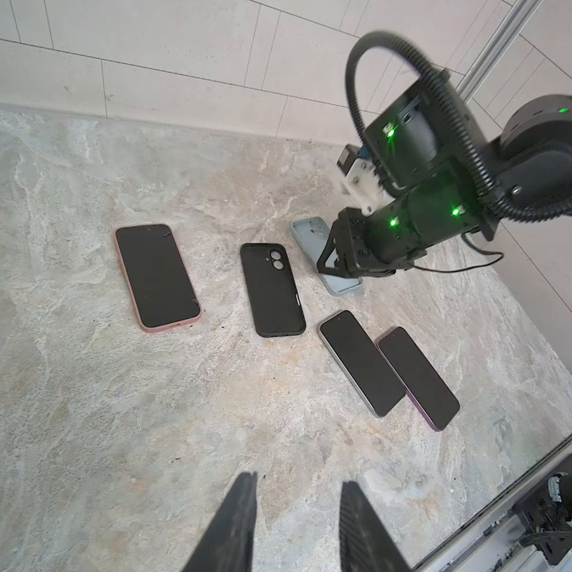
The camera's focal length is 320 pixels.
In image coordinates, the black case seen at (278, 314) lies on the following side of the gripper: left.
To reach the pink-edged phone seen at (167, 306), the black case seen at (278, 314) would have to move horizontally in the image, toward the left.
